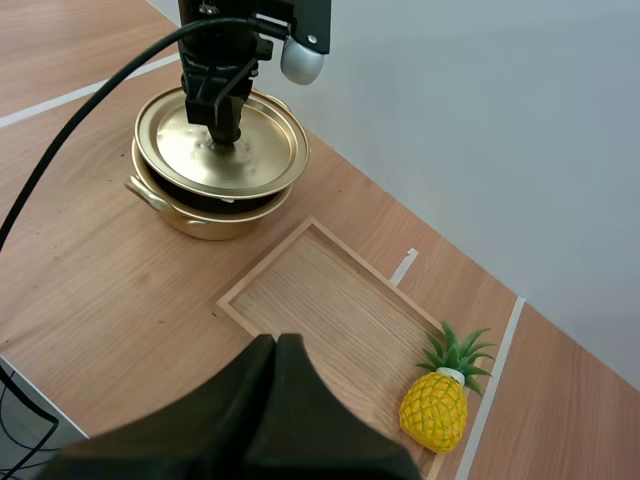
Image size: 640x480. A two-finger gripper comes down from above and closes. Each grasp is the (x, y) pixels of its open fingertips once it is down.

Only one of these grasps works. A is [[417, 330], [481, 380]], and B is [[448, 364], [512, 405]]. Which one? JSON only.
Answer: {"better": "A", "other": "finger_hits_object"}

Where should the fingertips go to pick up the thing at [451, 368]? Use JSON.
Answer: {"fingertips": [[404, 361], [469, 407]]}

